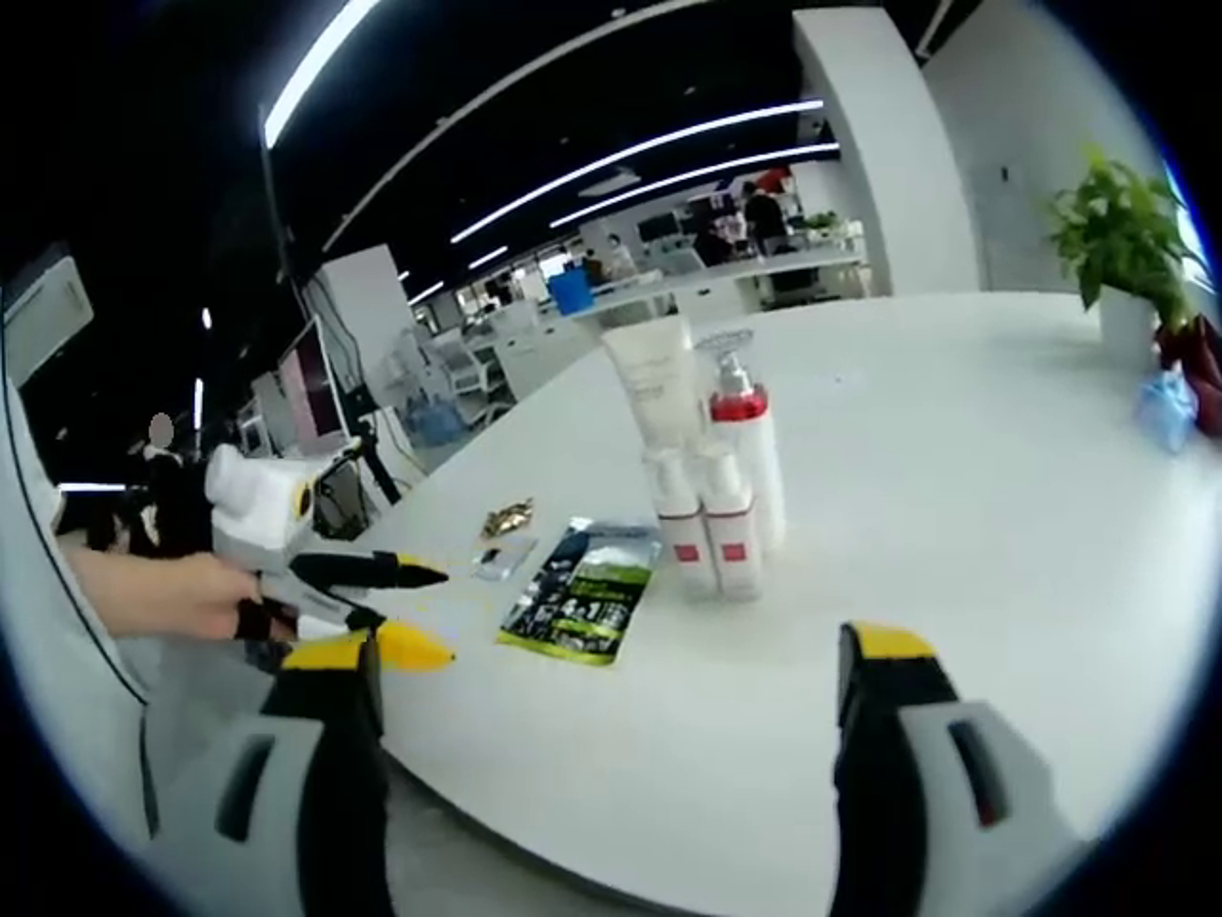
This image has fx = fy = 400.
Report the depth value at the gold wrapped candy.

Approximately 18.6 inches.

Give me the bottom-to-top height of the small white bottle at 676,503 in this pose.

Approximately 4.6 inches.

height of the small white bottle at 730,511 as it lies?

Approximately 4.3 inches.

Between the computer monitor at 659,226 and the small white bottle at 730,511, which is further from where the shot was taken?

The computer monitor.

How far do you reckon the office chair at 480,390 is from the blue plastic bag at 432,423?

Approximately 22.9 inches.

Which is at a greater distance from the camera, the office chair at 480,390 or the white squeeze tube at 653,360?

The office chair.

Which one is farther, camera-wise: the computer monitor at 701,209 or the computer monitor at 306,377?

The computer monitor at 701,209.

